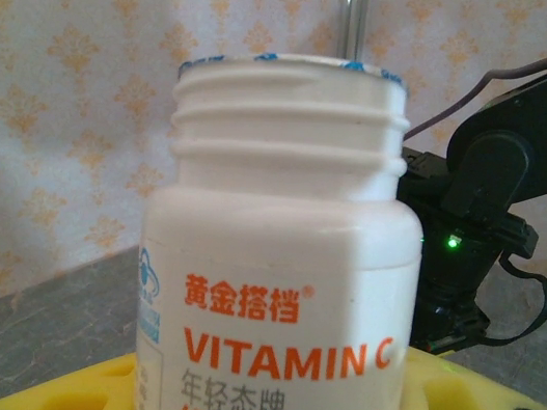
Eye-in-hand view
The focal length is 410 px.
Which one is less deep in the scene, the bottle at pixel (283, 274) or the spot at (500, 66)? bottle at pixel (283, 274)
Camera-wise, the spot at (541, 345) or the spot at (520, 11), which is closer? spot at (541, 345)
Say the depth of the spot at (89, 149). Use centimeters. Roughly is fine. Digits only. 53
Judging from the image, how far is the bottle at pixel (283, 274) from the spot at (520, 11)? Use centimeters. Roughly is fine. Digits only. 67
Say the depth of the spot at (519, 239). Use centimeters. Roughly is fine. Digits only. 25
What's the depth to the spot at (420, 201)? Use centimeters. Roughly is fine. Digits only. 28
